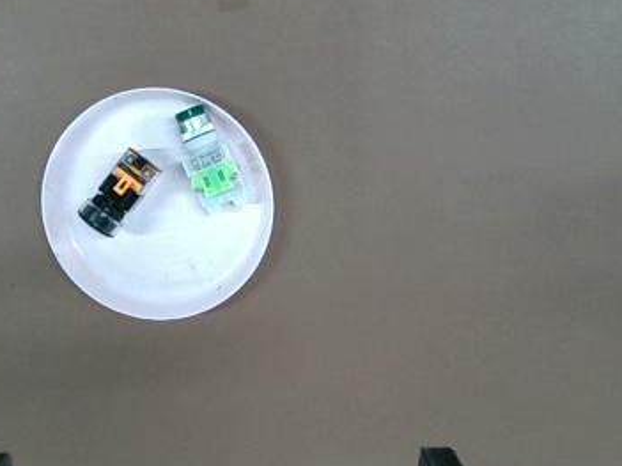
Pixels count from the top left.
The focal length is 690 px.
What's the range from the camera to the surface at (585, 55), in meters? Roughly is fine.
about 0.54 m

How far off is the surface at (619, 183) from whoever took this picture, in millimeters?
about 554 mm

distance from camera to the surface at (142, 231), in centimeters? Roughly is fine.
about 55 cm

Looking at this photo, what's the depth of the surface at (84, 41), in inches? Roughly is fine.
about 21 in

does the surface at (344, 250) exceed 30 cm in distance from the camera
yep

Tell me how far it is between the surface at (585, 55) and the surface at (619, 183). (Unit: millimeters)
about 104 mm

